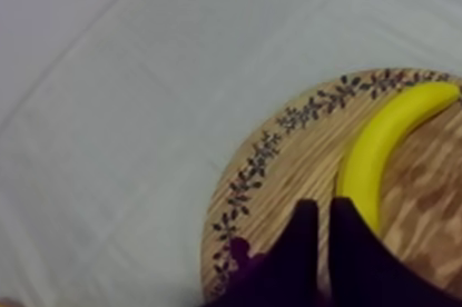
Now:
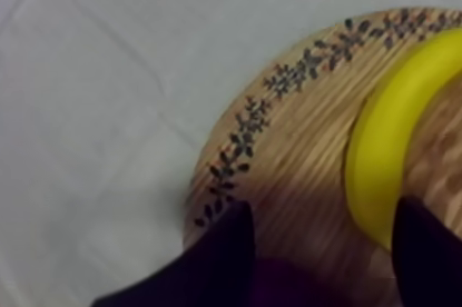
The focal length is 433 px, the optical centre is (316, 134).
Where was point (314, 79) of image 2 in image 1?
[315, 120]
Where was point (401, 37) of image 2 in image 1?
[384, 90]
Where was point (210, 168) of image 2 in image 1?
[230, 184]
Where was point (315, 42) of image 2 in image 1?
[318, 92]
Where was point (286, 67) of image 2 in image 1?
[295, 109]
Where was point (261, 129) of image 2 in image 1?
[272, 156]
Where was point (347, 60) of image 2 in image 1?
[342, 106]
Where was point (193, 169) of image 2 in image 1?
[215, 185]
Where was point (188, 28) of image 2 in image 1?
[218, 76]
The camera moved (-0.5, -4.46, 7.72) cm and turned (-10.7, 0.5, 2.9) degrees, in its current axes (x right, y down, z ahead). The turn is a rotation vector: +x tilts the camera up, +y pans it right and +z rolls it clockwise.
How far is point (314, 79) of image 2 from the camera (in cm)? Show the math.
Same point in image 1: (315, 120)
Lens distortion: small
With the camera's turn undone = (315, 120) rotated by (10.7, -0.5, -2.9) degrees = (308, 38)
Shift in y = 38 - 79 = -41 px
Pixels from centre = 38 - 134 = -96 px
Depth = (focal length · move down - pixels from centre · move ahead) / shift = (433 · (-4.46) - (-96) · 7.72) / (-41) = (-1931.18 - (-741.12)) / (-41) = -1190.06 / (-41) = 29.0 cm
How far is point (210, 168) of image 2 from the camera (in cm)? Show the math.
Same point in image 1: (230, 184)
Lens distortion: small
With the camera's turn undone = (230, 184) rotated by (10.7, -0.5, -2.9) degrees = (227, 107)
Shift in y = 107 - 168 = -61 px
Pixels from centre = 107 - 134 = -27 px
Depth = (focal length · move down - pixels from centre · move ahead) / shift = (433 · (-4.46) - (-27) · 7.72) / (-61) = (-1931.18 - (-208.44)) / (-61) = -1722.74 / (-61) = 28.2 cm
